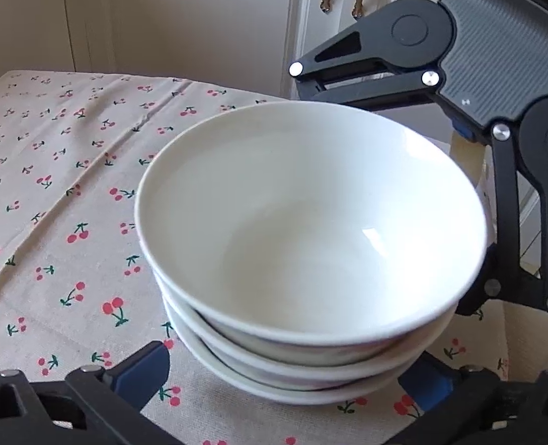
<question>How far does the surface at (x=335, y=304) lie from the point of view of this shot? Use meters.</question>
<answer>0.137 meters from the camera.</answer>
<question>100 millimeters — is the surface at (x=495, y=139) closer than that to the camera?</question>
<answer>No.</answer>
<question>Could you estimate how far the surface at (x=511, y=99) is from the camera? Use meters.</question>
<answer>0.125 meters from the camera.</answer>
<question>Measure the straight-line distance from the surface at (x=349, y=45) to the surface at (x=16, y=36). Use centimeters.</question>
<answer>It's about 77.5 centimeters.</answer>
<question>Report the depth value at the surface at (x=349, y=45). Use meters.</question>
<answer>Somewhere near 0.170 meters.</answer>
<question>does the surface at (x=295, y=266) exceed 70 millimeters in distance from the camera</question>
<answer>Yes.</answer>
